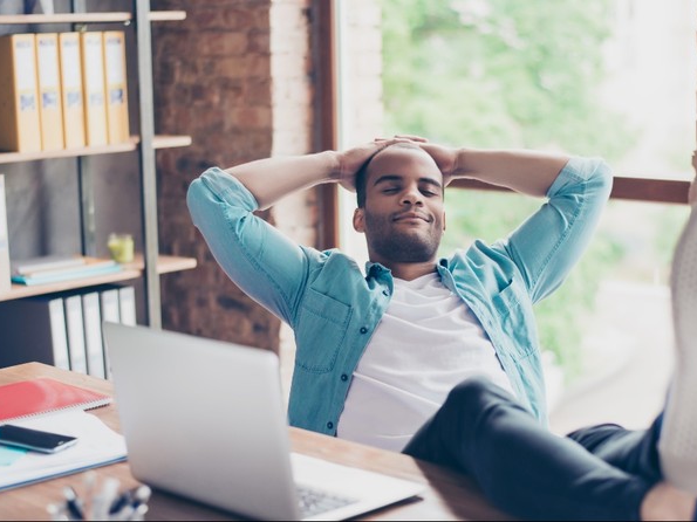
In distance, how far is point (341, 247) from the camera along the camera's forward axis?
3742mm

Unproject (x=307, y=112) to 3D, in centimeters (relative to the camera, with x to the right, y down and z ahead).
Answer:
(-13, -46, 367)

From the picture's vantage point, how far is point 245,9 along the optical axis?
11.7ft

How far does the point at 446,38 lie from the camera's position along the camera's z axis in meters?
3.91

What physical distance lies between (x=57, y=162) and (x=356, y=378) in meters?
1.70

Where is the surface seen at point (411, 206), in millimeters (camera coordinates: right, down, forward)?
(128, -110, 2364)

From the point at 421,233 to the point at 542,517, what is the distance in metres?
1.03

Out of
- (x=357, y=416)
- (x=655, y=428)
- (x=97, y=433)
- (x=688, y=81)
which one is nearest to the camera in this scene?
(x=655, y=428)

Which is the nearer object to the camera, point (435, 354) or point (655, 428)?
point (655, 428)

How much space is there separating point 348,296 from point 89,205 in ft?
5.09

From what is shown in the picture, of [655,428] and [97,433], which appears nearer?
[655,428]

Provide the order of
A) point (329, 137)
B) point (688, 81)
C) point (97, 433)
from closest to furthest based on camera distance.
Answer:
point (97, 433) → point (688, 81) → point (329, 137)

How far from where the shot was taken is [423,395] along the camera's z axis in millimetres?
2137

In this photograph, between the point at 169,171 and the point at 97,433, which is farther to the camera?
the point at 169,171

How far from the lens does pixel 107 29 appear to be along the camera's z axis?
368 cm

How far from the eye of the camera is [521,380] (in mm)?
2260

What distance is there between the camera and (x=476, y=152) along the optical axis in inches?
101

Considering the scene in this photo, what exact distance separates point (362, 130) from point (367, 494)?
2.32 metres

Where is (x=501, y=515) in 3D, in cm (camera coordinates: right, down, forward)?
(19, 32, 144)

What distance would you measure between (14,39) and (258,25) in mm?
768

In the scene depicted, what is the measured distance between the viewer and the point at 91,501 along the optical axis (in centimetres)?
135

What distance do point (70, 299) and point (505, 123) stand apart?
153 cm

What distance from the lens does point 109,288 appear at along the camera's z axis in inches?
136
